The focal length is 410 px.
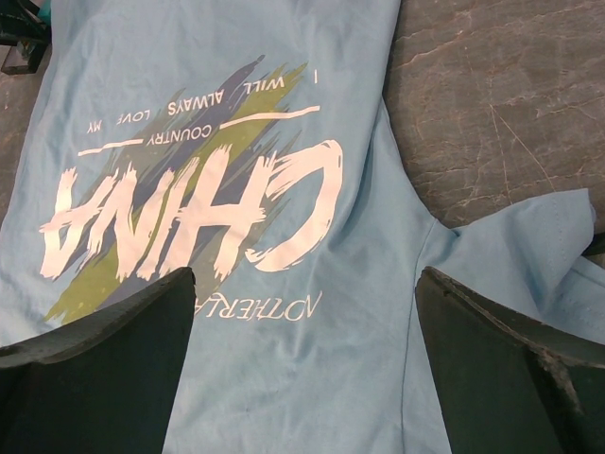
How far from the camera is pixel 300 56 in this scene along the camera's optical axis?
341 mm

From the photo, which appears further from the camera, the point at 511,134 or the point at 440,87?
the point at 440,87

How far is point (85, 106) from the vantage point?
459 mm

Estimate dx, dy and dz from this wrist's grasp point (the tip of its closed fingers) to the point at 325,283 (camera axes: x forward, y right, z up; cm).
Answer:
(11.7, 1.4, -1.9)

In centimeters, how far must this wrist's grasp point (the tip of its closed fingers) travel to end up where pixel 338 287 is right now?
11.7

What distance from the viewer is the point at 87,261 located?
1.257 ft

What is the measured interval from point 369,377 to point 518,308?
0.311 feet

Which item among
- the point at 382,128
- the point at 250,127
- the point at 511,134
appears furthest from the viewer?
the point at 250,127

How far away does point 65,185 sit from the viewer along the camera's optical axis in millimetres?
431

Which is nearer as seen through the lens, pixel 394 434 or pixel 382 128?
pixel 394 434

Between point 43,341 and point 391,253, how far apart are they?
202mm

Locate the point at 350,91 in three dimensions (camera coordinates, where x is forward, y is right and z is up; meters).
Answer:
(0.302, 0.035, 0.100)

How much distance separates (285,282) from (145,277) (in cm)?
13.5

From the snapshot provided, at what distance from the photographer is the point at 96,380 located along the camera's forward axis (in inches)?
3.15

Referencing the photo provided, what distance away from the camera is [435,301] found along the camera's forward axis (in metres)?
0.125

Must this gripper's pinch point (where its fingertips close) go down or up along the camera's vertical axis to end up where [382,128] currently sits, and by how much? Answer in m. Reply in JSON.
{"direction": "up", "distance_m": 0.085}

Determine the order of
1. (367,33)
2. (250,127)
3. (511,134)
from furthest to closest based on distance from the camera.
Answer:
(250,127)
(367,33)
(511,134)

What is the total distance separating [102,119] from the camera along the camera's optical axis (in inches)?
17.23

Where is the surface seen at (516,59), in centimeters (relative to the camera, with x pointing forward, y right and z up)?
(26.5, 14.1, 11.0)

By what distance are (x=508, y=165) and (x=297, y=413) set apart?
20.3 cm

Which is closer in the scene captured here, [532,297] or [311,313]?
[532,297]

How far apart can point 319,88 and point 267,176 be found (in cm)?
8.0

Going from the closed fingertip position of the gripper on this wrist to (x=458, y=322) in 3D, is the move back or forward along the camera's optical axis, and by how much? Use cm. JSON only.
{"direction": "back", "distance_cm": 4.4}

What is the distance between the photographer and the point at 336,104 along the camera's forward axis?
30.6 centimetres

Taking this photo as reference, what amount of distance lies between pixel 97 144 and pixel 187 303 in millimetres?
356

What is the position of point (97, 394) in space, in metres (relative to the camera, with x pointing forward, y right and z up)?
(0.080, -0.040, -0.033)

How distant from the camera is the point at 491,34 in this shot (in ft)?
0.913
